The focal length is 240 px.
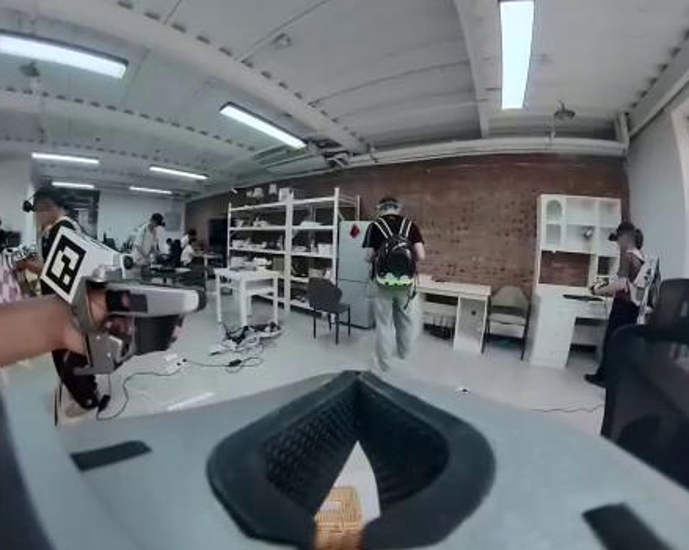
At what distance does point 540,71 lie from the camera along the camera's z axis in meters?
1.316

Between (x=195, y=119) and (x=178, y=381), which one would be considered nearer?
(x=178, y=381)

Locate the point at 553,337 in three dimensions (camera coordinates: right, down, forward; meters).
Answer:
(2.179, 0.696, 1.962)

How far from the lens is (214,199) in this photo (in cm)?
595.9

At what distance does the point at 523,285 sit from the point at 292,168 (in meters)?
4.321

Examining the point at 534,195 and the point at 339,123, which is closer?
the point at 534,195

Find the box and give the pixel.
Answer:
(338, 527)

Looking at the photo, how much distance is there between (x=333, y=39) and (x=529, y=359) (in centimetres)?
366.5

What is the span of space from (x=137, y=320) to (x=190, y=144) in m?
5.021

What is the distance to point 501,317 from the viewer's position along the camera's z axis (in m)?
2.469

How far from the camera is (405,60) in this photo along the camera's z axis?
162.7 centimetres

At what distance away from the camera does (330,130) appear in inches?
117.87

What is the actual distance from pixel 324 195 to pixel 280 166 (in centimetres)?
100.1

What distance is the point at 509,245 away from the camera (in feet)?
8.816

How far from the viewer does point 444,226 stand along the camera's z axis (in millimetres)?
3149

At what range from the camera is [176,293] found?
23.2cm

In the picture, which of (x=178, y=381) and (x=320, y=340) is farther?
(x=320, y=340)

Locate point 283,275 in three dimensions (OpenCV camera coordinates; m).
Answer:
(-1.110, 0.005, 4.244)
